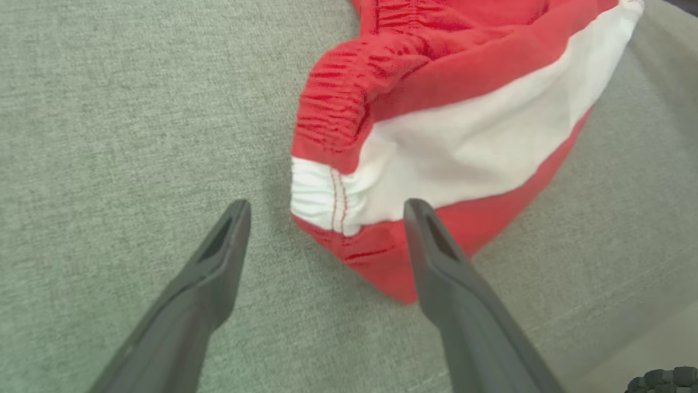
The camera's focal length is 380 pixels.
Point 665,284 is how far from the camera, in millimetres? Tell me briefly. Maybe 195mm.
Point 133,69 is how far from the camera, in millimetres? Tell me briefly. Maybe 134mm.
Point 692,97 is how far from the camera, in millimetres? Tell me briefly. Maybe 244mm.
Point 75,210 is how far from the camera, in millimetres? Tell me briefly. Maybe 108mm.
